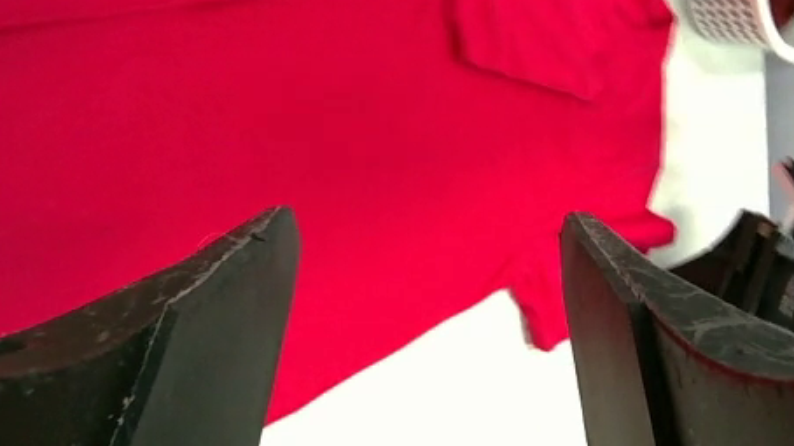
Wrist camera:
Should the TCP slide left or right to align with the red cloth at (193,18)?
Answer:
left
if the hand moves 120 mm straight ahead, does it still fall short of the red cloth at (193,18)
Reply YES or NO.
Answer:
YES
